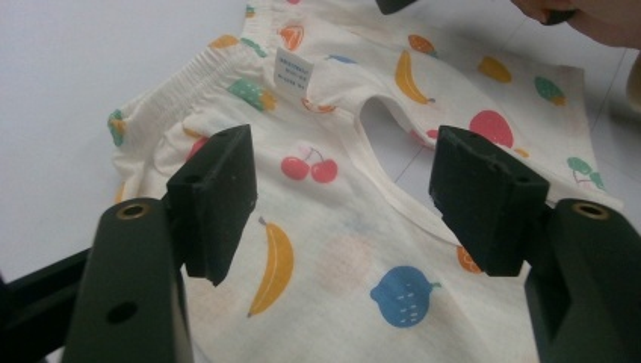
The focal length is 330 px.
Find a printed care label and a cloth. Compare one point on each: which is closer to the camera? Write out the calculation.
Printed care label: at (292, 68), depth ≈ 19.3 cm
Cloth: at (354, 285), depth ≈ 16.4 cm
Depths: 16.4 < 19.3
Answer: cloth
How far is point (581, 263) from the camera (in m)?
0.060
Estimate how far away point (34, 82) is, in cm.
19.9
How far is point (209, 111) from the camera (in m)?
0.206
